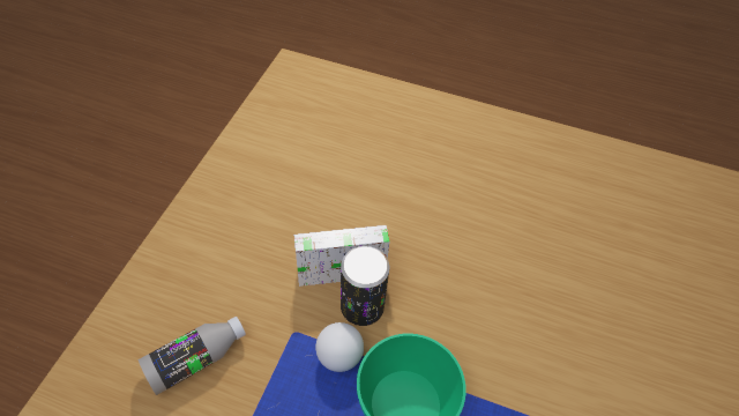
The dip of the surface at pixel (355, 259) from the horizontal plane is 1°.
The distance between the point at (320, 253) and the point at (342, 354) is 5.8 inches.
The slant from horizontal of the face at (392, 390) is 0°.
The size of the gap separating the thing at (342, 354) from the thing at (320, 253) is 3.5 inches.
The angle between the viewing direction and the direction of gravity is 37°.
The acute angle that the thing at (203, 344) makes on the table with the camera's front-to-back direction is 52°.
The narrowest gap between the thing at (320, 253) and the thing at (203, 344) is 4.3 inches.
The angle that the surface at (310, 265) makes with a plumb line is 0°.
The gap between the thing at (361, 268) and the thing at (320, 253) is 0.6 inches.
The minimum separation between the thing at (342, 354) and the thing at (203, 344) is 4.0 inches.
